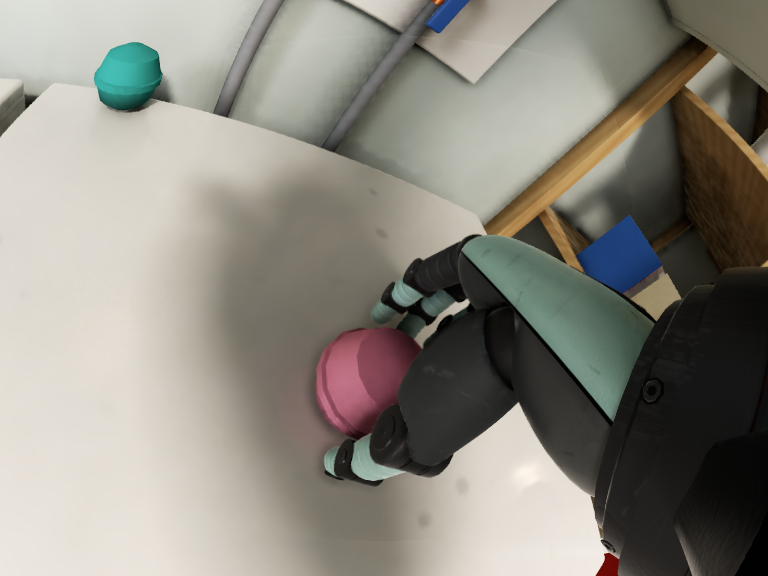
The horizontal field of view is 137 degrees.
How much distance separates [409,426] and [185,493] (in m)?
0.113

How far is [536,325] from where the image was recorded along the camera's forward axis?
0.063m

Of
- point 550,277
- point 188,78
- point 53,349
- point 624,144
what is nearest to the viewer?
point 550,277

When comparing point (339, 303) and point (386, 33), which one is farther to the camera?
point (386, 33)

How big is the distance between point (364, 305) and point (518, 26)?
375mm

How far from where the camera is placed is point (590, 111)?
41.2cm

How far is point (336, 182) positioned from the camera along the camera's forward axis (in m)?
0.309

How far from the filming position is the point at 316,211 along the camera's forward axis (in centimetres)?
26.6

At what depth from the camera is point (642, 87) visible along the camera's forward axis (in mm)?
355

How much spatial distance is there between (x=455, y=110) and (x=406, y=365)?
14.99 inches

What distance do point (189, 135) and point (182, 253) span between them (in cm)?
13.1

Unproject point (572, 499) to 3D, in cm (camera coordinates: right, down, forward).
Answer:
(20.6, 23.1, 25.5)

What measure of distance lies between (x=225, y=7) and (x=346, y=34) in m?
0.135

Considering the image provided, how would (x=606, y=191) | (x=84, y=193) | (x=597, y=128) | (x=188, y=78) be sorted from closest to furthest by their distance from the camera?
(x=84, y=193) < (x=188, y=78) < (x=597, y=128) < (x=606, y=191)

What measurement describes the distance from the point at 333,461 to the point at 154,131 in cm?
27.9

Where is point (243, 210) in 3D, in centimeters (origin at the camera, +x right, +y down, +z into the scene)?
(-10.4, -5.7, 21.8)

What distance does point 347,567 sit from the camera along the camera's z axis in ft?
0.405

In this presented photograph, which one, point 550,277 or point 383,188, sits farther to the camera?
point 383,188

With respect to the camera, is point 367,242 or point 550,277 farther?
point 367,242

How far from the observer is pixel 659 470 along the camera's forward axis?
0.025 meters

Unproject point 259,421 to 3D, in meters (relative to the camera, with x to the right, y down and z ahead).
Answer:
(-0.064, 0.069, 0.148)

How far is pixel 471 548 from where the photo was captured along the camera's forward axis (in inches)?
6.56

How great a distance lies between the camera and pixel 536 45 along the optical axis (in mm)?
307
